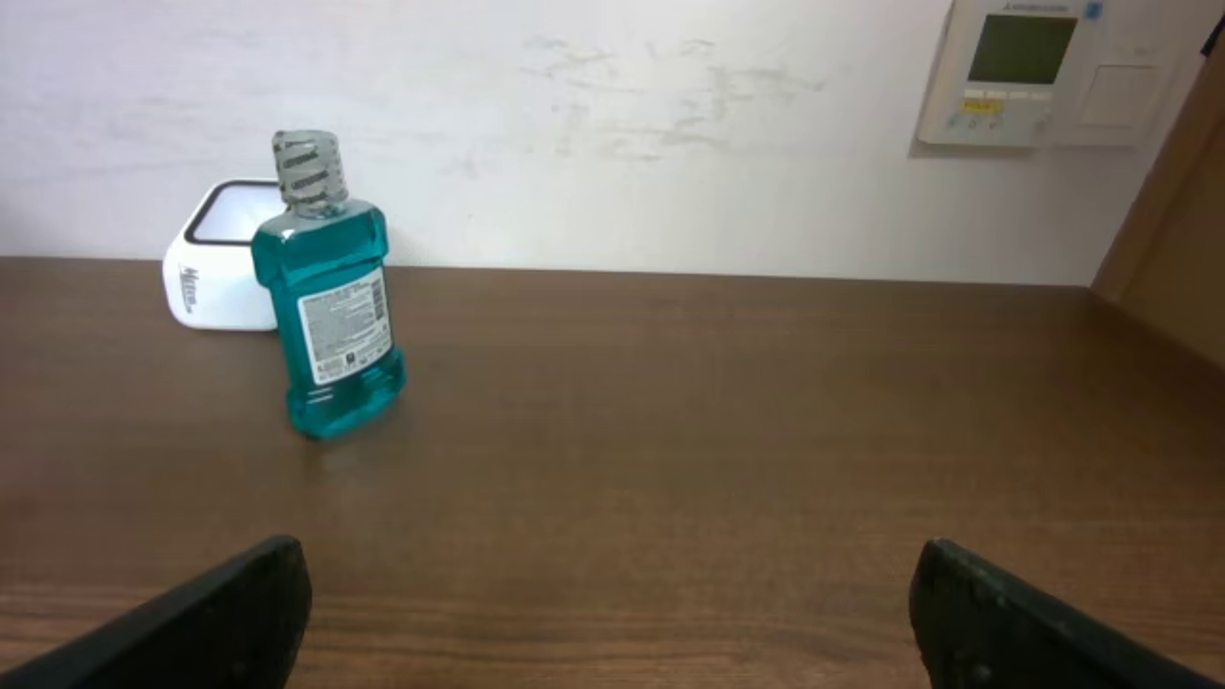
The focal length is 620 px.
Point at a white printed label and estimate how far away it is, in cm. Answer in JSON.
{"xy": [347, 324], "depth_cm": 36.3}
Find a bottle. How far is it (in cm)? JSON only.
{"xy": [320, 245], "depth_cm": 33.4}
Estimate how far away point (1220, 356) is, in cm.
53.8
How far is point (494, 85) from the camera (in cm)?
54.4
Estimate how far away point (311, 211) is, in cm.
33.2
